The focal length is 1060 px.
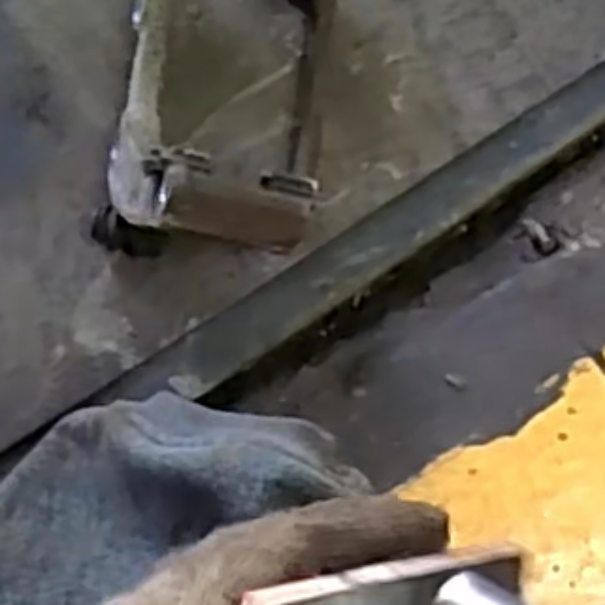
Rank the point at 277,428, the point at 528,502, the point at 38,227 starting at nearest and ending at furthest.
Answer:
the point at 277,428, the point at 528,502, the point at 38,227

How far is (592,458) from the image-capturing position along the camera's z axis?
51.9 cm

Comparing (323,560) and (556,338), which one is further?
(556,338)

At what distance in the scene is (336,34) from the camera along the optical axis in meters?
0.604

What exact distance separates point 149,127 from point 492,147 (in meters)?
0.191

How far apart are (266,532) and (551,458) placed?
33.5 cm

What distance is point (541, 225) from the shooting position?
586 millimetres

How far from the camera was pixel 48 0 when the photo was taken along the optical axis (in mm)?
603

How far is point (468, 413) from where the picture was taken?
1.741 feet

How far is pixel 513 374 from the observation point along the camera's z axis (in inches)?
21.02

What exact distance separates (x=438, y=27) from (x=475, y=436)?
0.239m

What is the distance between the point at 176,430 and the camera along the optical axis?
46.7cm

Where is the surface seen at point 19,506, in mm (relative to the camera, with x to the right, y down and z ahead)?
(-122, 88, 455)

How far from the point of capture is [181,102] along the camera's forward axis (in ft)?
1.923

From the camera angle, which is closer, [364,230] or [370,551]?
[370,551]

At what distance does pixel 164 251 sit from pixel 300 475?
17.6 centimetres

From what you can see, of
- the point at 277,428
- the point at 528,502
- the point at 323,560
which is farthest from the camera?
the point at 528,502

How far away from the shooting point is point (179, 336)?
0.560 meters

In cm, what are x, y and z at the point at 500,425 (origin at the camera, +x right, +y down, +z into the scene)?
(9.8, 6.1, 52.8)

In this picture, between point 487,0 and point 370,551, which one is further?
point 487,0

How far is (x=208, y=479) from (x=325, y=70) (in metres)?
0.253

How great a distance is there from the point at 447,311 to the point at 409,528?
13.53 inches

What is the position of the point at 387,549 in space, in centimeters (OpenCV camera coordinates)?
(1.8, 5.1, 22.1)
